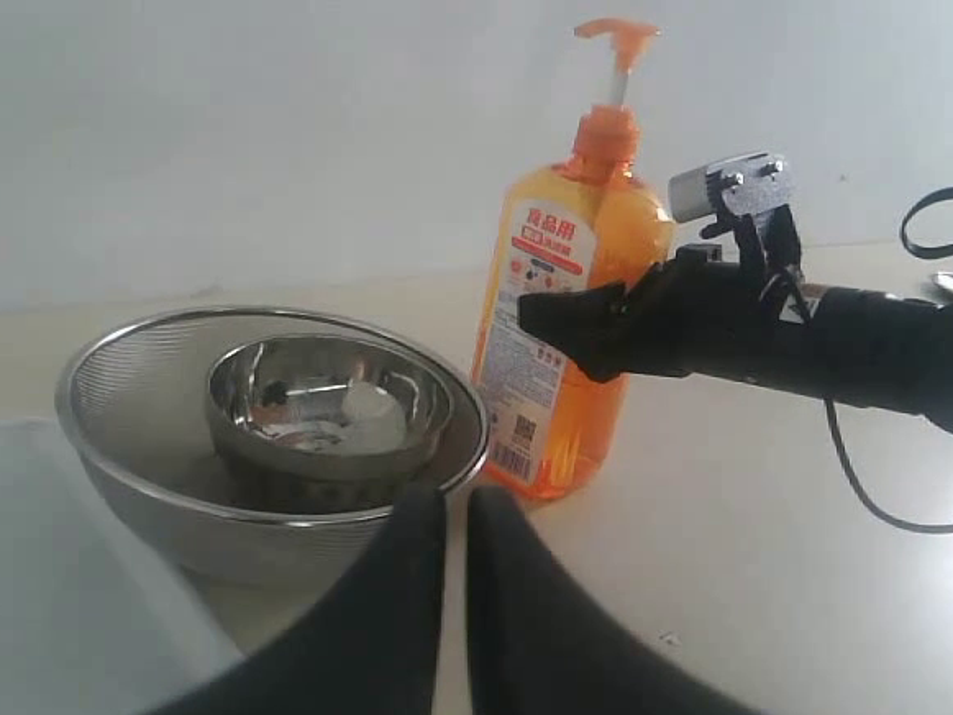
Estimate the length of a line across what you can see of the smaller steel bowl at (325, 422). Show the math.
Actual size ≈ 12.4 cm
Opposite edges: (209, 423), (446, 423)
Size in pixels = 446 − 209 = 237 px
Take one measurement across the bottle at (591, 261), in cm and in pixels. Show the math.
Actual size ≈ 7.4 cm
Opposite edges: (500, 239), (641, 274)
Size in pixels = √((641 − 500)² + (274 − 239)²) = 145 px
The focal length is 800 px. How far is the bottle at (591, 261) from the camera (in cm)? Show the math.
Depth = focal length × actual size ÷ size in pixels = 800 × 7.4 ÷ 145 = 40.8 cm
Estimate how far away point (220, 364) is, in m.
0.450
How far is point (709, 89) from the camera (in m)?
0.978
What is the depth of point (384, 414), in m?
0.477
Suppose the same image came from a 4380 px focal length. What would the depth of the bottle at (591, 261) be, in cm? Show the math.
Depth = focal length × actual size ÷ size in pixels = 4380 × 7.4 ÷ 145 = 223.5 cm
